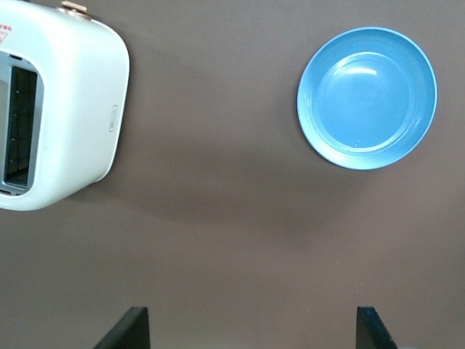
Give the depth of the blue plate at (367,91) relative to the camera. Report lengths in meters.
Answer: 0.513 meters.
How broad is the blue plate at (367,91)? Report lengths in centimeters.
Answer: 19.9 centimeters.
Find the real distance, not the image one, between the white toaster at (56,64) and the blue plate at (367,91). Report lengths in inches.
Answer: 15.3 inches.
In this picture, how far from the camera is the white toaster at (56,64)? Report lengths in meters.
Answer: 0.352 meters.
